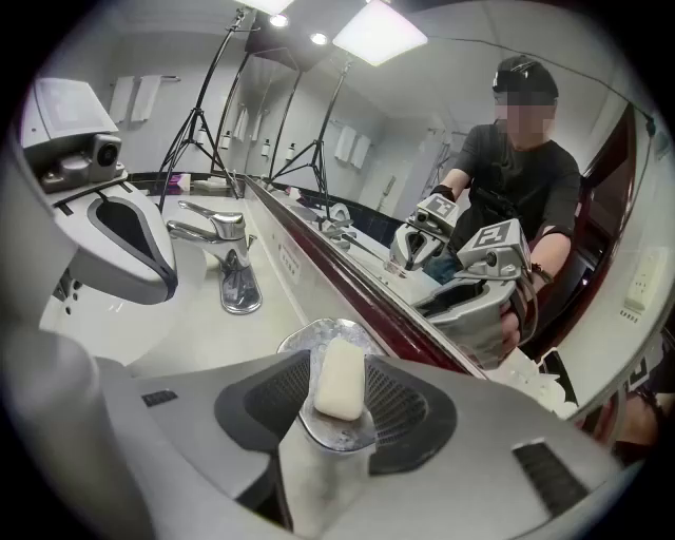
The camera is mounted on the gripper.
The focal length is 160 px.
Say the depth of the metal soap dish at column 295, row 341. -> 12.4 centimeters.
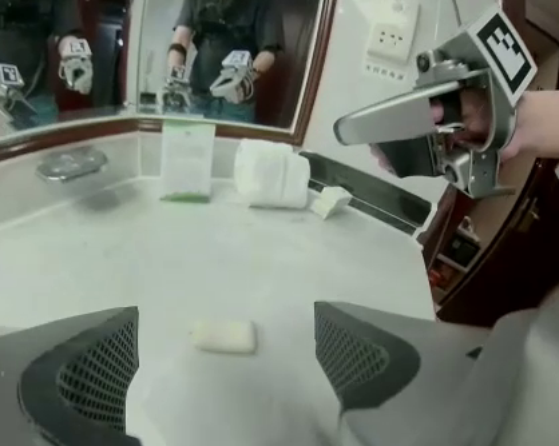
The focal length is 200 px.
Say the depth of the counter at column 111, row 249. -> 20.5 centimeters.
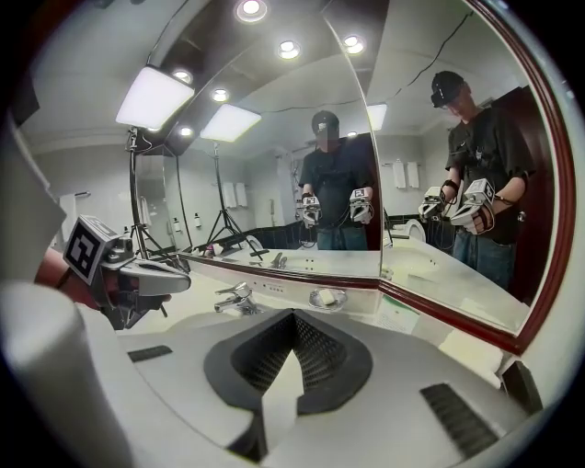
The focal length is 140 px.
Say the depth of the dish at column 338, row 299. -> 35.9 centimeters.
